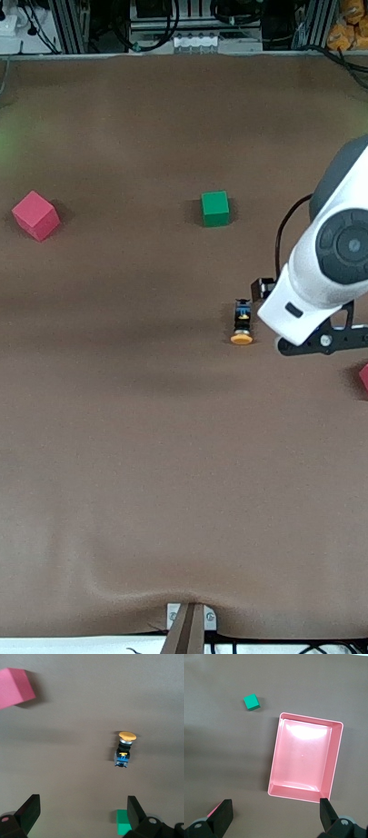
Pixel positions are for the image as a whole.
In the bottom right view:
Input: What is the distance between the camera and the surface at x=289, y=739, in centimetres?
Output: around 65.0 centimetres
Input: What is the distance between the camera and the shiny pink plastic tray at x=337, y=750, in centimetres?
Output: around 55.8 centimetres
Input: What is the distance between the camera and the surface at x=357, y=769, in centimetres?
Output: around 64.2 centimetres
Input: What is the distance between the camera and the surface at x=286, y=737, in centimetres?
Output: around 65.0 centimetres
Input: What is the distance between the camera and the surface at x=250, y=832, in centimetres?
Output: around 69.1 centimetres
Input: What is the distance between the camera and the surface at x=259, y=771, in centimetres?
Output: around 66.9 centimetres
